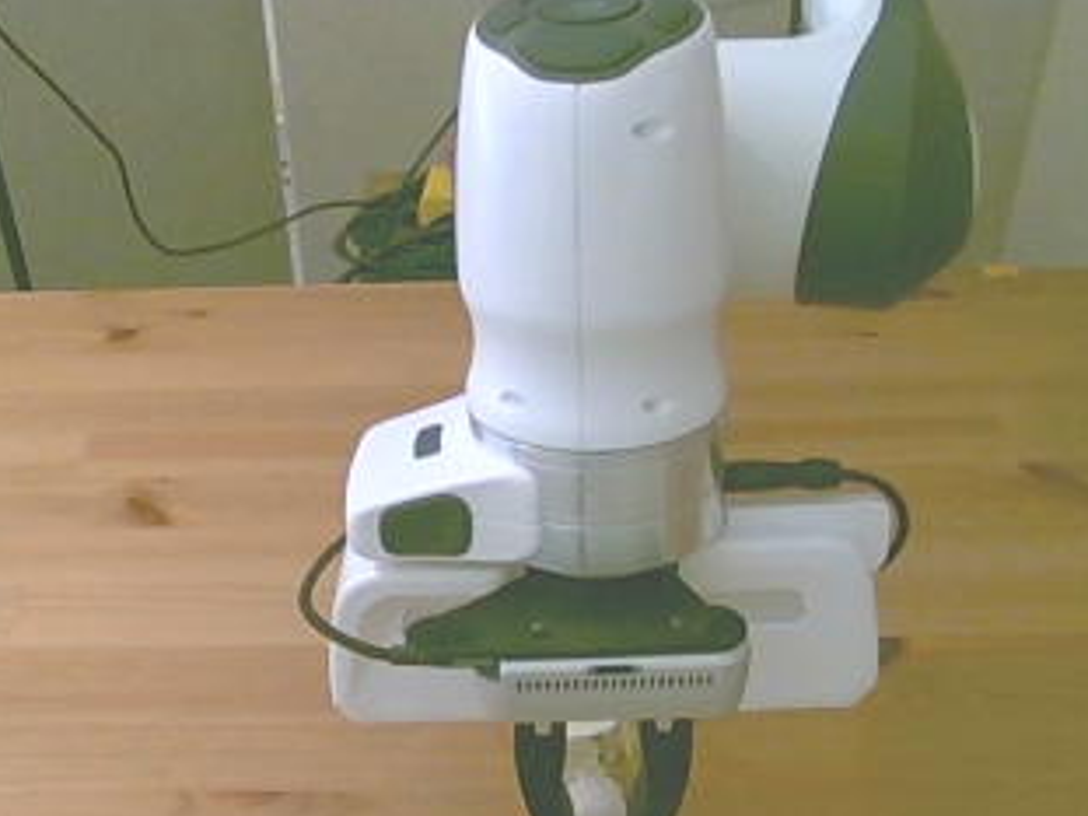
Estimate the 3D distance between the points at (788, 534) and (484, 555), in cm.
10.5
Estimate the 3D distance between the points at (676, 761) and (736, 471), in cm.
12.2
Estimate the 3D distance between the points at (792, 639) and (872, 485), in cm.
6.1
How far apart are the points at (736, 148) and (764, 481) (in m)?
0.114
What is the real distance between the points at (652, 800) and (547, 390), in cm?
19.2
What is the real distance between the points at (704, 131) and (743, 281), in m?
0.103
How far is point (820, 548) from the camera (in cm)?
46.8
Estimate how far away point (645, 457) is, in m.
0.430
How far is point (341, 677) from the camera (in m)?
0.498
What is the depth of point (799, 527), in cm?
46.8
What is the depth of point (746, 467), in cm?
47.3
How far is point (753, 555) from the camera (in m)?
0.470
